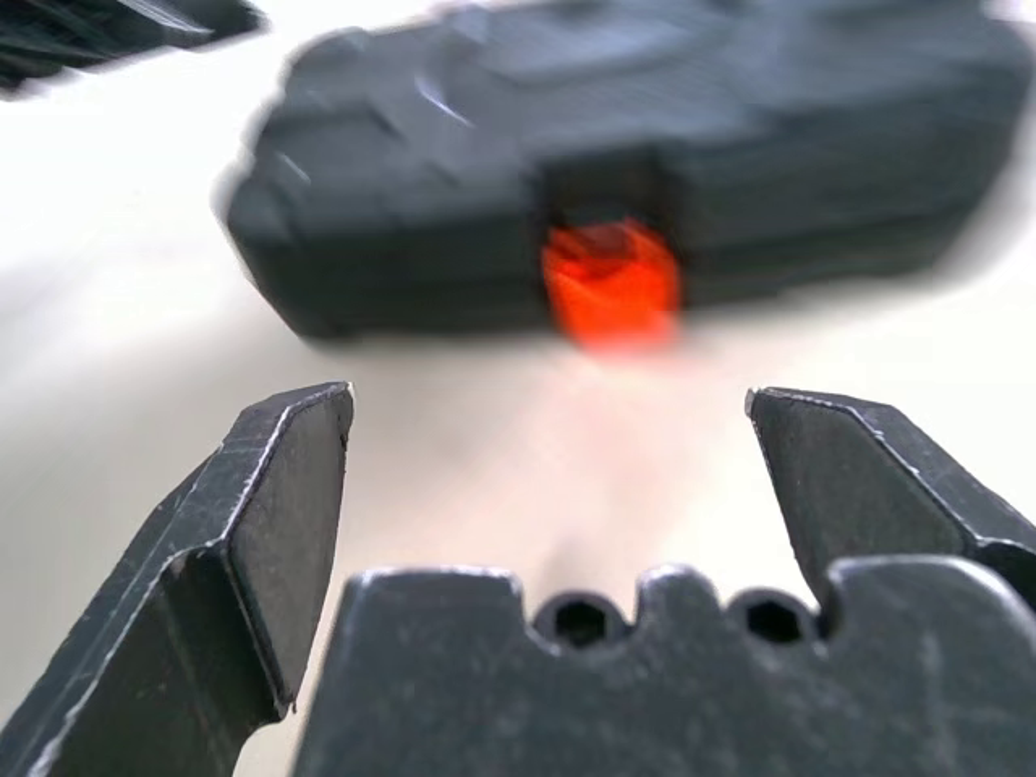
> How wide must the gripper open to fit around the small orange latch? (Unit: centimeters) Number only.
3.9
